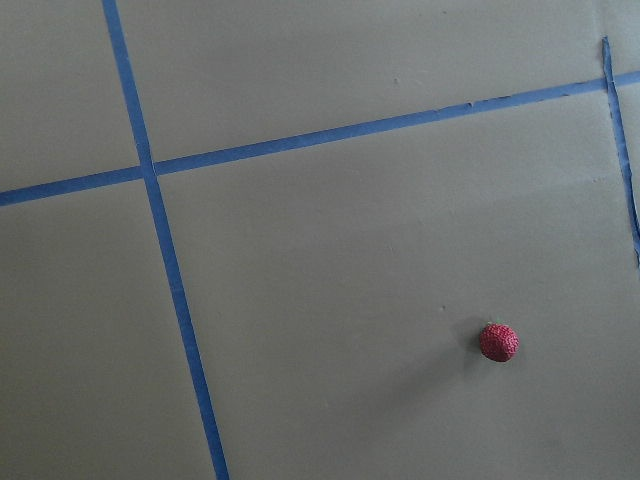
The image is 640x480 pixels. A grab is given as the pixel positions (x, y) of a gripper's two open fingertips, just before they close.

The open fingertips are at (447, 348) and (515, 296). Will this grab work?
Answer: No

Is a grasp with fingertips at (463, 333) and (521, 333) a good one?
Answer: Yes

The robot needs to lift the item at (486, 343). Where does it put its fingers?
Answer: [[480, 368], [504, 312]]

